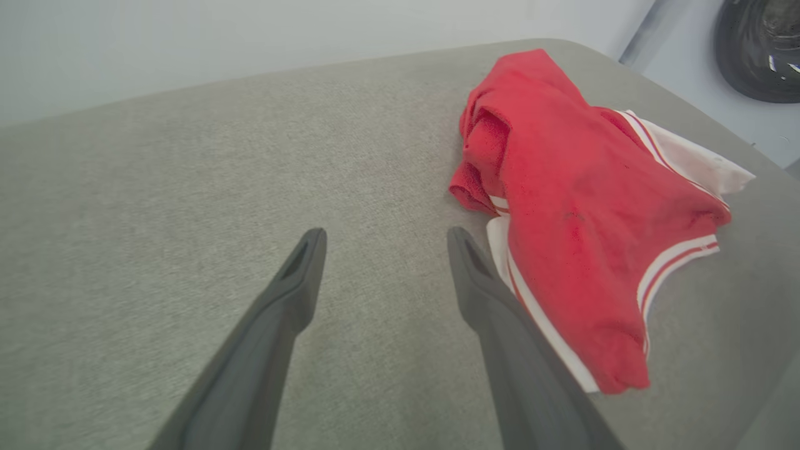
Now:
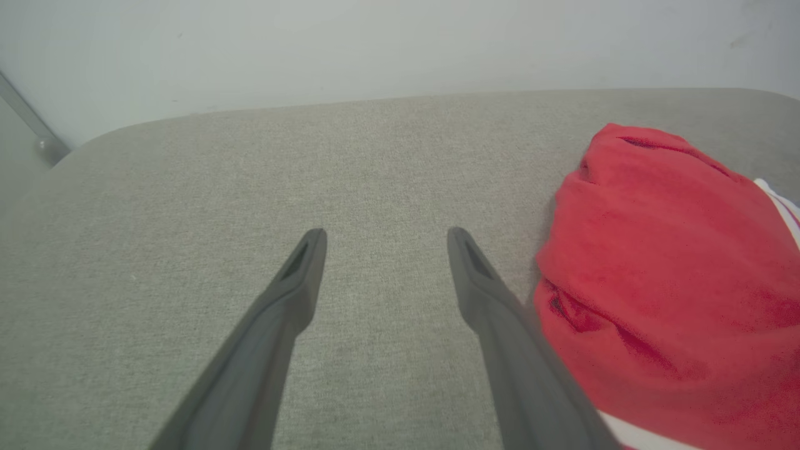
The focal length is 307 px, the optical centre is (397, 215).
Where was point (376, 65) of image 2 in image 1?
[152, 51]
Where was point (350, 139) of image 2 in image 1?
[74, 161]
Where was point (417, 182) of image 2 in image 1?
[149, 206]
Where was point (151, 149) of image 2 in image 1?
out of view
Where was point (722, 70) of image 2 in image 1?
[524, 24]
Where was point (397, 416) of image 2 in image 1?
out of view
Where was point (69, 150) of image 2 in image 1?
out of view
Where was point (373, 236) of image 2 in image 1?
[75, 295]
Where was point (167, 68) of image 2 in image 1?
out of view
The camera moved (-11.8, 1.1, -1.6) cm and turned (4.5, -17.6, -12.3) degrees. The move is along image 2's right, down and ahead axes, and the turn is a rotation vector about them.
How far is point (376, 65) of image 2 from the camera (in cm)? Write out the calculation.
Same point in image 1: (152, 51)
Lens distortion: too large to triangulate
Depth ≈ 55.7 cm
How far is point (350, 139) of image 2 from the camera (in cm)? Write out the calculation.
Same point in image 1: (74, 161)
Lens distortion: too large to triangulate
Depth ≈ 33.1 cm
